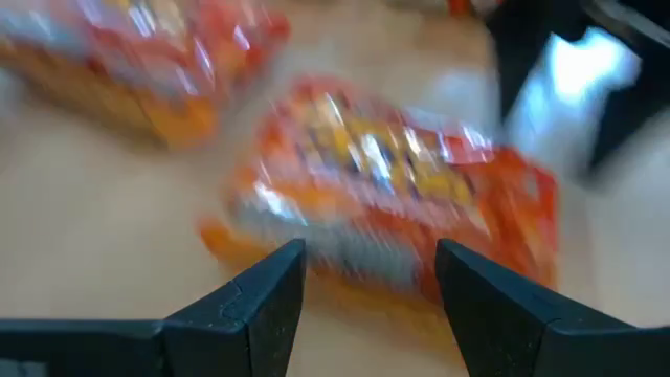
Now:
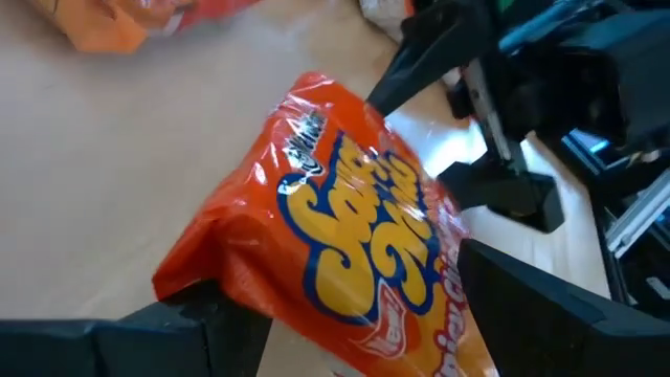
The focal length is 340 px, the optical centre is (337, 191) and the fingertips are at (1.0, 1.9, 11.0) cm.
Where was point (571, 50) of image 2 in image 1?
out of view
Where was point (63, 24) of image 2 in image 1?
[160, 130]
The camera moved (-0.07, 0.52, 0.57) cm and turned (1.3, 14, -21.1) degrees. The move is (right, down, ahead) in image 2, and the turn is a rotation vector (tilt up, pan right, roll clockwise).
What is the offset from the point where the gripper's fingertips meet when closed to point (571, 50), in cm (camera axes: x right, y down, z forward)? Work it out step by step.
In image 1: out of view, so can't triangulate
Estimated depth: about 16.5 cm
Right of the camera: about 11.5 cm
Down from the camera: about -7.0 cm
From the fingertips = (right, down, depth) - fingertips = (11.5, -7.0, 16.5) - (1.0, 1.9, 11.0) = (10.5, -8.9, 5.5) cm
Between the fingers? no
